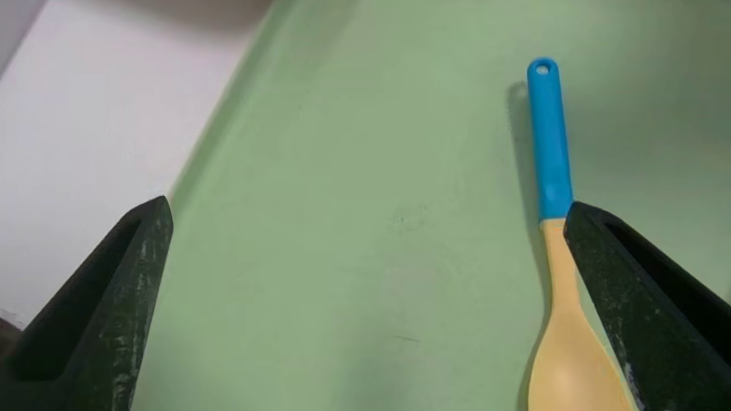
[INFO] proximity winner pixel 394,377 vs pixel 258,157: pixel 394,377
[INFO] pixel 596,153/pixel 125,198 closer to camera: pixel 596,153
[INFO] pixel 531,279 distance from lens: 0.245 metres
[INFO] camera-to-pixel 473,362 distance: 0.239 metres
[INFO] pixel 471,275 observed depth: 0.250 metres
